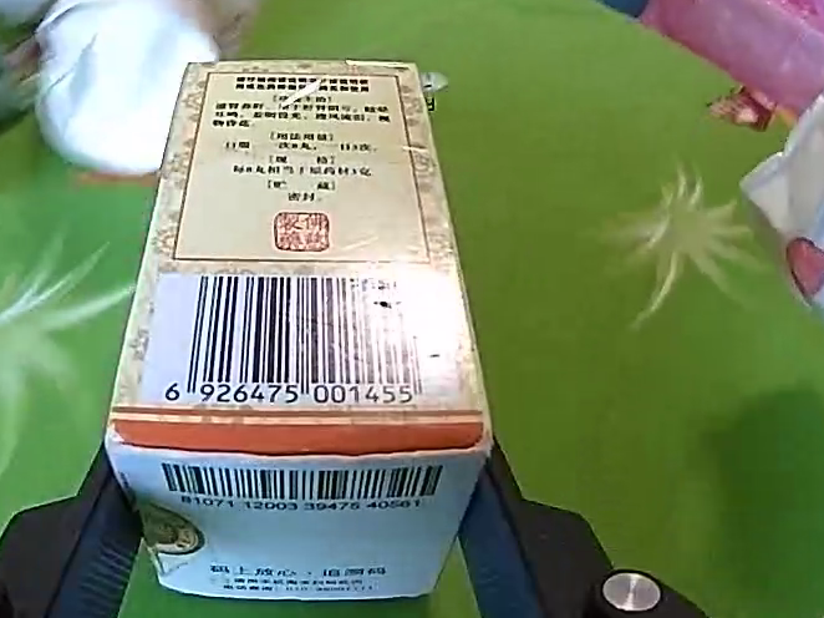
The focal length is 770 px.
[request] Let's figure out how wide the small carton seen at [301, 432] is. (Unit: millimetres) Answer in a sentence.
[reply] It's about 48 mm across.
